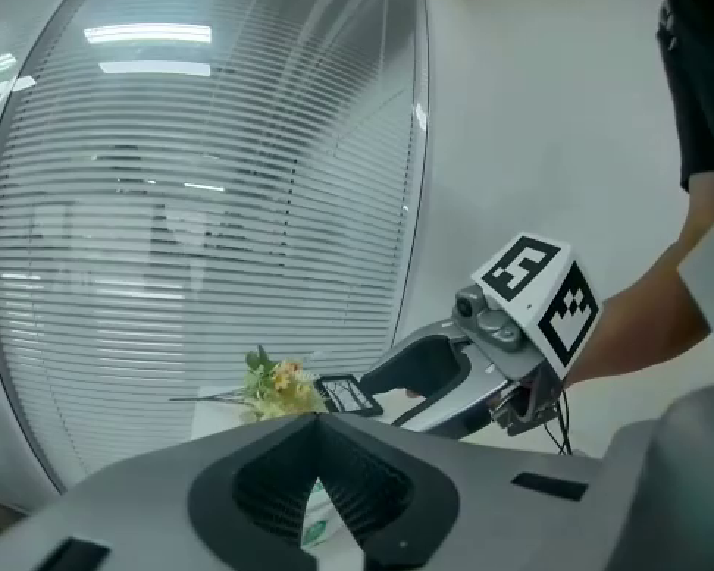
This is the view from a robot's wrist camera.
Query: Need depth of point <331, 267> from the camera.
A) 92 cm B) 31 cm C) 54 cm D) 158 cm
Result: C
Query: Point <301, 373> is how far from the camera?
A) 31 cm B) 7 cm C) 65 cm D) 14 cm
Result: A
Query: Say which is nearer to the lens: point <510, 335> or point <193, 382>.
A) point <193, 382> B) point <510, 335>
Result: B
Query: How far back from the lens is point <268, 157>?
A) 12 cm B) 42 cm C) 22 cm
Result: B
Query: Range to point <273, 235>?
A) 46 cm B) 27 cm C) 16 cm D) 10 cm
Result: A
